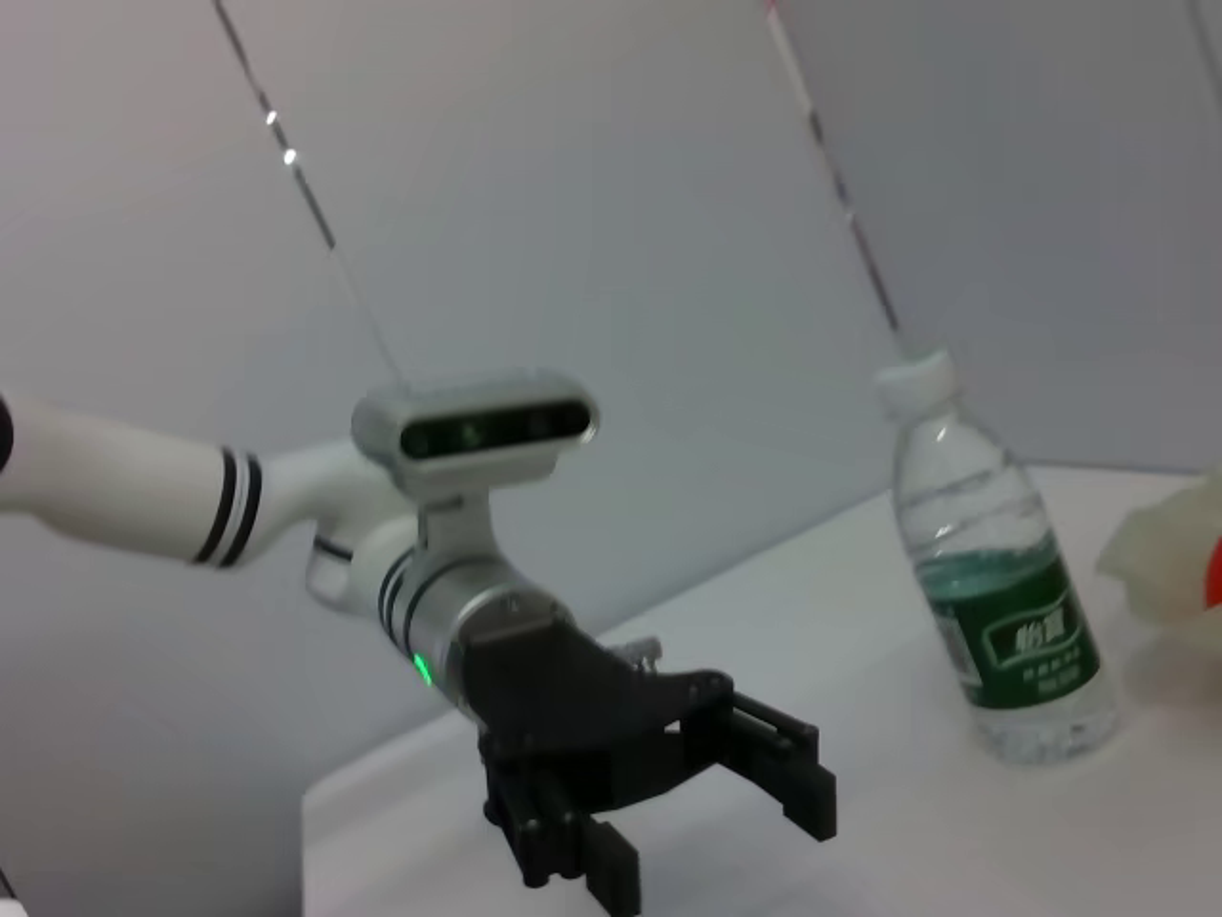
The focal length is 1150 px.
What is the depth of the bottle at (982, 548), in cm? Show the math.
Real size ≈ 18.0 cm
Endpoints: (914, 364), (1061, 760)
Size in the image = √((1061 - 914)² + (760 - 364)²) = 422 px
Distance from the camera = focal length × real size / size in the image = 1150 × 18.0 / 422 = 49.1 cm
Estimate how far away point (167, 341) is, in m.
0.858
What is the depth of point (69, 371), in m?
0.842
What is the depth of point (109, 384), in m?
0.849
